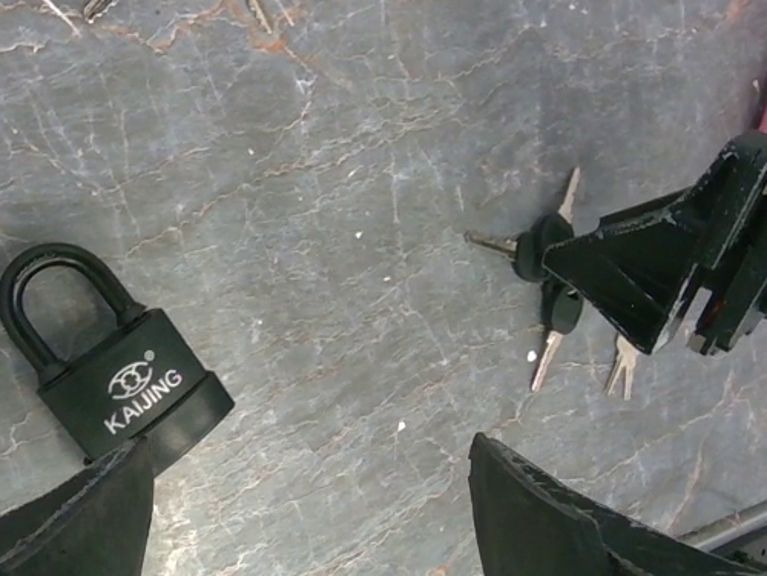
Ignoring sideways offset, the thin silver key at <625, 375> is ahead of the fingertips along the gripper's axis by 7 inches.
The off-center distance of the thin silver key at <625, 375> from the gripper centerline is 8 inches right.
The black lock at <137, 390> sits 9 inches from the camera.
